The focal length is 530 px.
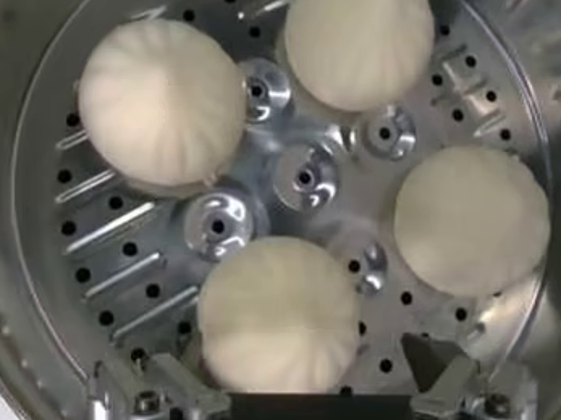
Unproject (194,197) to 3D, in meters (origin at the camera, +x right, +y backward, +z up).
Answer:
(-0.042, -0.262, 0.006)

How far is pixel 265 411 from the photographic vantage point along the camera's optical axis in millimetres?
160

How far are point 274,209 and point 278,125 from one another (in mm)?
44

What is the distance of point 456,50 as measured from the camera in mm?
303

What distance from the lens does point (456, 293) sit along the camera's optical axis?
0.261m

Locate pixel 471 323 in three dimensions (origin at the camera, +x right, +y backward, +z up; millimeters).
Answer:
(100, -276, -60)

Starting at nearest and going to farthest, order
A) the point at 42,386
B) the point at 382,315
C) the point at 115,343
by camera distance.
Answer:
the point at 42,386, the point at 115,343, the point at 382,315

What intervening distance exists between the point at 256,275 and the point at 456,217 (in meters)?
0.098

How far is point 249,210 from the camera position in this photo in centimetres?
26.6

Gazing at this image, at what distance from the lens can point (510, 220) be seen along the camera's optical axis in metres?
0.243

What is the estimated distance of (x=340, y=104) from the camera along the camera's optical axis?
272 millimetres

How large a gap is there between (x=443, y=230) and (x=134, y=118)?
15.0 centimetres

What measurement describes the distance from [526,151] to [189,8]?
19.9cm

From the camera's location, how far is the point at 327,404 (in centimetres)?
16.1

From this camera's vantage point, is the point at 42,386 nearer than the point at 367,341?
Yes

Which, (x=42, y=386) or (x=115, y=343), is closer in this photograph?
(x=42, y=386)

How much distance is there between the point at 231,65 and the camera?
25.0cm

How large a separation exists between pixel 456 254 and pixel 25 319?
0.627 ft

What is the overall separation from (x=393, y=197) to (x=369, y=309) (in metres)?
0.060

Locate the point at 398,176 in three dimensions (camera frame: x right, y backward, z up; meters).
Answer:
(0.063, -0.284, 0.018)

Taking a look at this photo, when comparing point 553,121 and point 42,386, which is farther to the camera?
point 553,121

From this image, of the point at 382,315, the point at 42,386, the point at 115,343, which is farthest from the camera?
the point at 382,315

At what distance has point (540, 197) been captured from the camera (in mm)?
252
